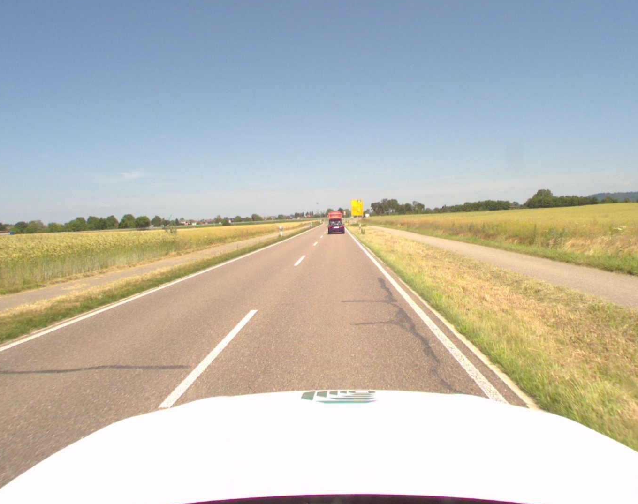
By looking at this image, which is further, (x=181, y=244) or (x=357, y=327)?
(x=181, y=244)

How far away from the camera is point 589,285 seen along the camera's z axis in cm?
1034

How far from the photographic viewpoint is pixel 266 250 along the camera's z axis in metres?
25.2

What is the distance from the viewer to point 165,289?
35.9 feet

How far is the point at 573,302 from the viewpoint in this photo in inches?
332

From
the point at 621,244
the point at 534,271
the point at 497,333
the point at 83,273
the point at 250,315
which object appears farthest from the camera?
the point at 83,273

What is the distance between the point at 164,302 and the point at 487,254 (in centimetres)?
1414

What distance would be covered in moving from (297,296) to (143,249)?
65.5ft

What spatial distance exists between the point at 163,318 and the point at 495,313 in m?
5.23

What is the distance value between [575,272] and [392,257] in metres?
6.08

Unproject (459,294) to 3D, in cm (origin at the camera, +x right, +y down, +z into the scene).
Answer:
(268, 78, 866)

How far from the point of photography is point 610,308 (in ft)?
24.2

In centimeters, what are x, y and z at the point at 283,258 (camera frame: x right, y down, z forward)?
(-146, 23, 1863)

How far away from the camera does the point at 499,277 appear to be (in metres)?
12.3

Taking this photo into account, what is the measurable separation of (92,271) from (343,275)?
12.7m

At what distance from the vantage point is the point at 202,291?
1034 cm

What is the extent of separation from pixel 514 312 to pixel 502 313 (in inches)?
18.7

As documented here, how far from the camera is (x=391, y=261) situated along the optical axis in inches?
597

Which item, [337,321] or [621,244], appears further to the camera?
[621,244]

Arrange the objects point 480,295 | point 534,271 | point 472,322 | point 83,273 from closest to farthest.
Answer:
point 472,322 → point 480,295 → point 534,271 → point 83,273

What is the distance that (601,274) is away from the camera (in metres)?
12.0

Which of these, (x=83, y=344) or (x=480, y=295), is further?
(x=480, y=295)

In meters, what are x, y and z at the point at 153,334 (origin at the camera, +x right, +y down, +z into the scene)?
(-2.29, 1.12, 6.47)
